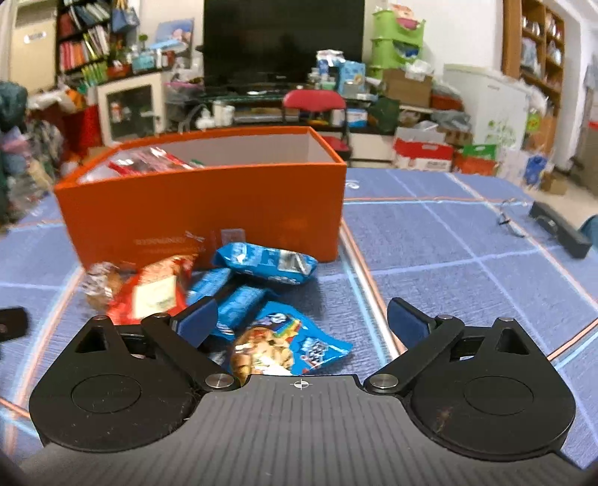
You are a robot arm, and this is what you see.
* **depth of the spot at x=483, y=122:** 5ft
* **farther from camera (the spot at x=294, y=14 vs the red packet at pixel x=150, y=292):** the spot at x=294, y=14
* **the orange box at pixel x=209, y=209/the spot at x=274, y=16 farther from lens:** the spot at x=274, y=16
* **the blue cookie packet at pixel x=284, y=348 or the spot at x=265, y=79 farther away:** the spot at x=265, y=79
